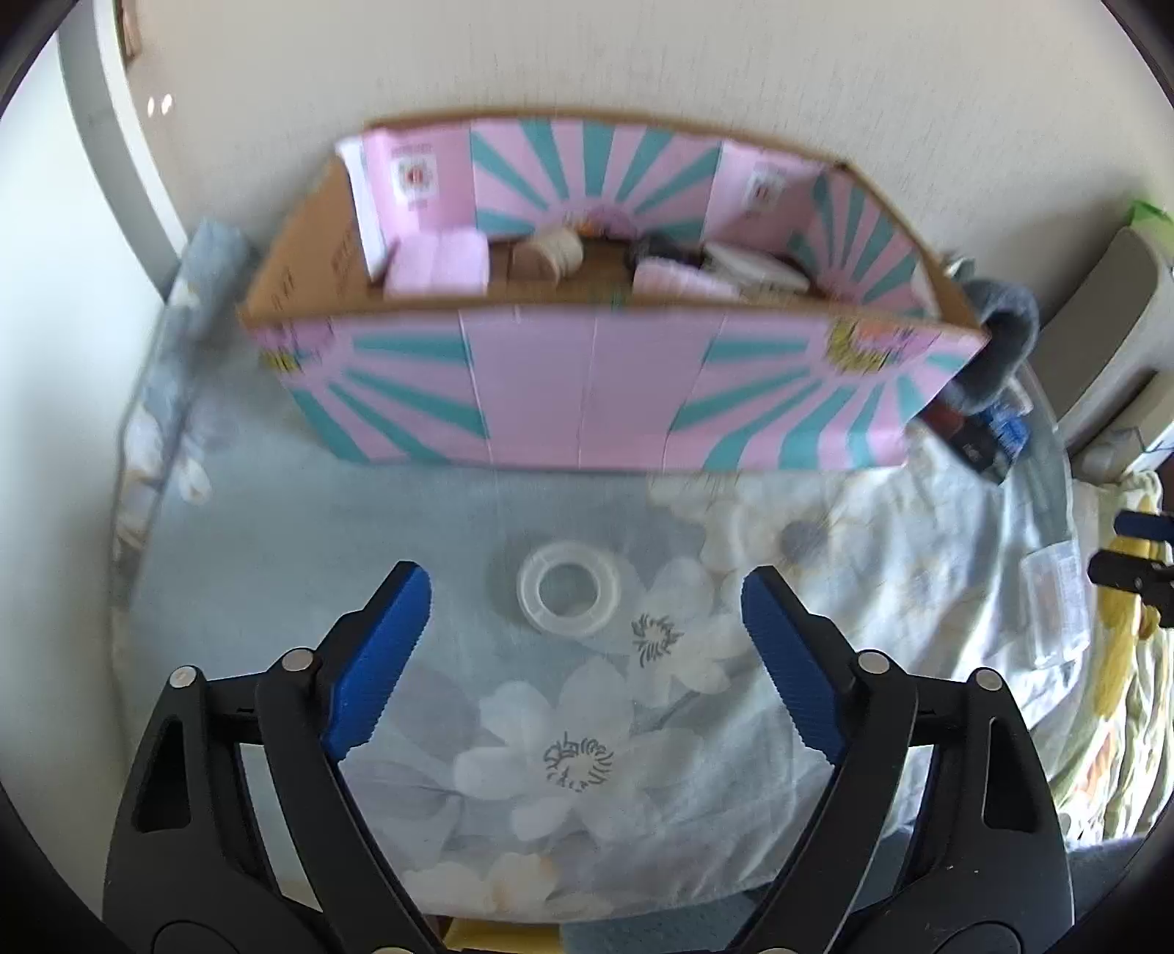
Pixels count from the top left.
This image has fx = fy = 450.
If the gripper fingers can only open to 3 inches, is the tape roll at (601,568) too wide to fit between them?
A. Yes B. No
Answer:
B
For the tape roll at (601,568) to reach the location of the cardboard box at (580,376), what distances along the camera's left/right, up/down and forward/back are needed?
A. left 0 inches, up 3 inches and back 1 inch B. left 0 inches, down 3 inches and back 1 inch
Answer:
A
